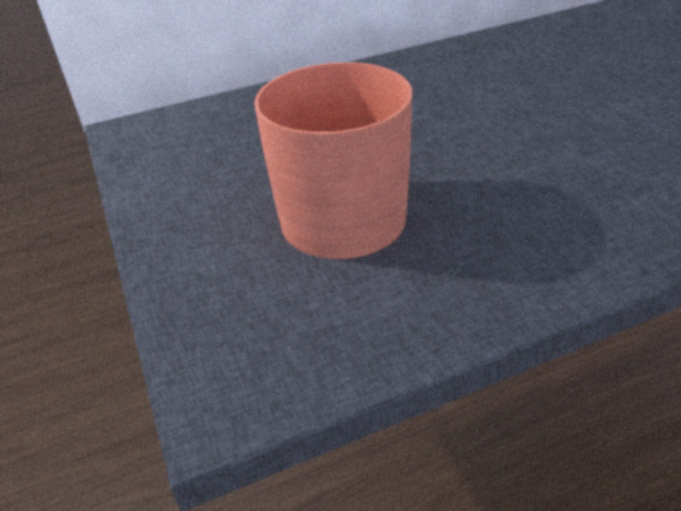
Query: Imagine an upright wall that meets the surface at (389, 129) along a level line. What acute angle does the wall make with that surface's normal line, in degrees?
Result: 89
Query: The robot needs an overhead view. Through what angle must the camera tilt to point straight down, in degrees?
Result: 50
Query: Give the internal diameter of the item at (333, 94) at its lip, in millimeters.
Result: 120
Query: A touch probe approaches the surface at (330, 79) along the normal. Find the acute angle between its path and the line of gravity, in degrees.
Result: 89
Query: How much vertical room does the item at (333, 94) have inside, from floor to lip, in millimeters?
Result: 119
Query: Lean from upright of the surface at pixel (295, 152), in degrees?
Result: 1
